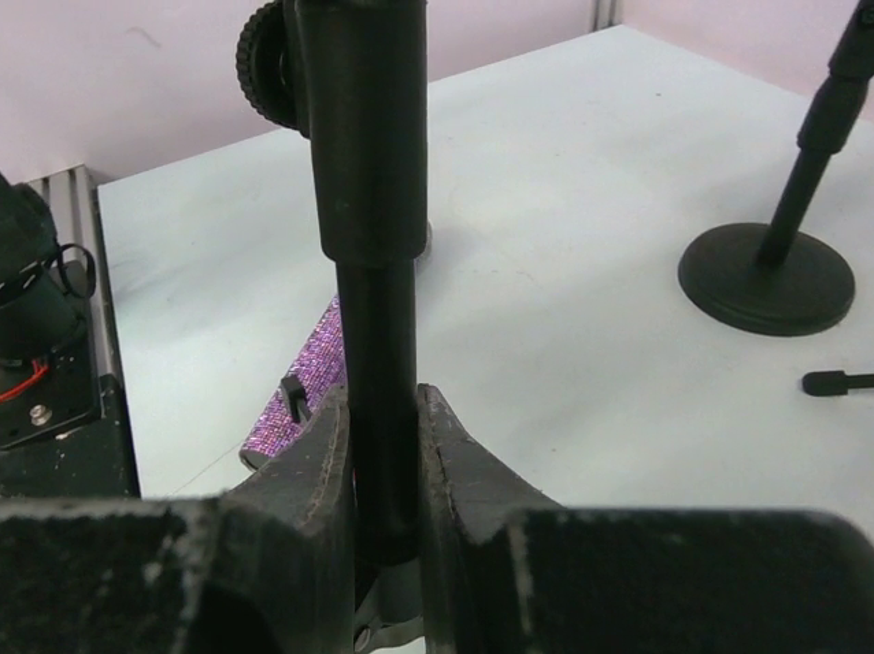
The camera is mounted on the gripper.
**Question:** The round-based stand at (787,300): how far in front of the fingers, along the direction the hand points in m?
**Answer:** 0.183

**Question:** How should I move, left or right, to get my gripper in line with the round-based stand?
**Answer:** right

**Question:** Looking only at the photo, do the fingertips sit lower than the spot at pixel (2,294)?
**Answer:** yes

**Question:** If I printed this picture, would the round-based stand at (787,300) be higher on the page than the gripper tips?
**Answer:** yes

